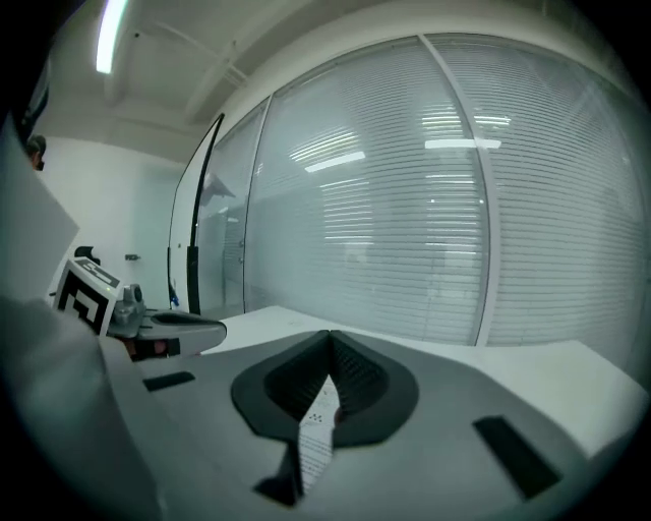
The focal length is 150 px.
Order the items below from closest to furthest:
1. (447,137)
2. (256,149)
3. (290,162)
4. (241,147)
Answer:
(447,137) → (290,162) → (256,149) → (241,147)

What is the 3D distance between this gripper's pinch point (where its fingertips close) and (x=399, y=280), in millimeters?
383

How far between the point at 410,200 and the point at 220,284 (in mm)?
1206

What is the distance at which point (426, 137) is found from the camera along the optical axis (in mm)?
356

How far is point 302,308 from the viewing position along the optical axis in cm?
59.6

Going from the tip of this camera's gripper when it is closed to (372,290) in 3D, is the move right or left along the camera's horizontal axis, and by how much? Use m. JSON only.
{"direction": "right", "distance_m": 0.147}

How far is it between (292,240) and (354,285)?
0.314 metres

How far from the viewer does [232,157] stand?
0.991m

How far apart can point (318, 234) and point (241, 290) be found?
23.17 inches

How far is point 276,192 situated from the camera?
2.242 feet

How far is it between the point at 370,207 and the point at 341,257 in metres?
0.192

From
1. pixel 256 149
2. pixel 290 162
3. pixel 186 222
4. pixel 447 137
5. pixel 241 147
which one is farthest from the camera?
pixel 241 147

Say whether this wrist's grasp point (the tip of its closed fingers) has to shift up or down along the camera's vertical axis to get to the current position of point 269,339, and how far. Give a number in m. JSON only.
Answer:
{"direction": "down", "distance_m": 0.167}

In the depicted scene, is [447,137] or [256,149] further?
[256,149]

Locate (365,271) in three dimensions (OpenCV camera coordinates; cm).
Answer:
(12.0, 4.2, 47.4)

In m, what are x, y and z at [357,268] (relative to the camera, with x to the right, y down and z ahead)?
(0.096, 0.033, 0.487)

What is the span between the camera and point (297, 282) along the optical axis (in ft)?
2.008

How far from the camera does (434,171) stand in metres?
0.358

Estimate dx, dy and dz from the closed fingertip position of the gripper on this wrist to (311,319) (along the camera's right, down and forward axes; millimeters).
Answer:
(-50, 167, 423)

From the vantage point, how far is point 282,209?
2.162 feet

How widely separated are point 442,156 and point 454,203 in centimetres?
14.9

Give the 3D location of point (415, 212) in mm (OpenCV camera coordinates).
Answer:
(251, -131, 395)

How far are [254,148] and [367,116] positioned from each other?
2.432 feet

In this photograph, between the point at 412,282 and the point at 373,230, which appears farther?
the point at 373,230

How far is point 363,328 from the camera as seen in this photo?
1.539ft

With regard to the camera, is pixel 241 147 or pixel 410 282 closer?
pixel 410 282

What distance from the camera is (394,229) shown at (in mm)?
429
